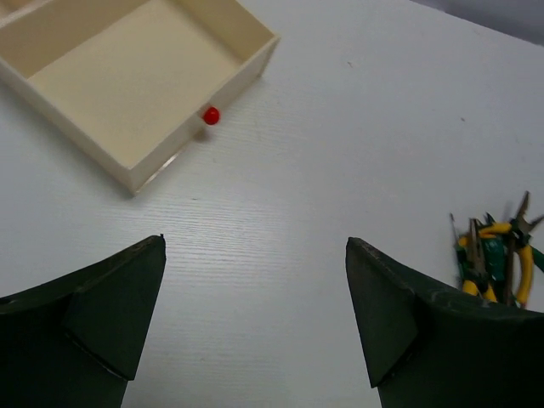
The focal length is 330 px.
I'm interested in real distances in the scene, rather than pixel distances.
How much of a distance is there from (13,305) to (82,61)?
14.48 inches

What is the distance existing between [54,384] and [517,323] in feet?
0.301

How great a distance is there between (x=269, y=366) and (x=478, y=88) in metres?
0.551

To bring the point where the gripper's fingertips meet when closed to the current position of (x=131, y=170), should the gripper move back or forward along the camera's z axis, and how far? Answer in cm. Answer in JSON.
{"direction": "forward", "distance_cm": 12.4}

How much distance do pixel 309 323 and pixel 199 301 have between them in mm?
122

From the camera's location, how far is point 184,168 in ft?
1.202

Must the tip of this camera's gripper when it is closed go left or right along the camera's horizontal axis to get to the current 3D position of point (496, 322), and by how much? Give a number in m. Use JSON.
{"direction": "right", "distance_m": 0.041}

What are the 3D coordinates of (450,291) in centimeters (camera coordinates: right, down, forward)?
(4.8, 2.2, 8.5)

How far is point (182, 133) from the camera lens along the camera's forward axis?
32.7 cm

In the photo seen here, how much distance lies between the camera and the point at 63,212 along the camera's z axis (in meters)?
0.319

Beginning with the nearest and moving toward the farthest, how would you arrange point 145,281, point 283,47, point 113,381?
point 113,381, point 145,281, point 283,47

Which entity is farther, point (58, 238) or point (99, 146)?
point (58, 238)

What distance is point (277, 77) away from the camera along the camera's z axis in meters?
0.437

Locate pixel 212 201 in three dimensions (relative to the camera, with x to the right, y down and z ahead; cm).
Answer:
(-5.8, -0.7, 36.6)

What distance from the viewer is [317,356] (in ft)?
1.158

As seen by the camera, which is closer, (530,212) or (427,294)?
(427,294)

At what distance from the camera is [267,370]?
33.4cm

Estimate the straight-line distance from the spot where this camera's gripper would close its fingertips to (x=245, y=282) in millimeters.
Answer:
213

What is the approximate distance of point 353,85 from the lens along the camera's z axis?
0.473 metres

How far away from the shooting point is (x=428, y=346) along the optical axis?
7.2 centimetres

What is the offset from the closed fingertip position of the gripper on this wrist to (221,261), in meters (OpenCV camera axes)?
(-0.041, 0.040, 0.202)

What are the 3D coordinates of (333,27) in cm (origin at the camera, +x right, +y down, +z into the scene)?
(10.1, -26.7, 49.3)

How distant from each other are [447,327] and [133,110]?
37.2 centimetres

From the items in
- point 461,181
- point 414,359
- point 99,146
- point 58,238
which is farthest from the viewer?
point 461,181

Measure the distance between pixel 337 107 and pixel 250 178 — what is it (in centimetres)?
16.8

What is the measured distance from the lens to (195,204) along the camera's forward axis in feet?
1.180
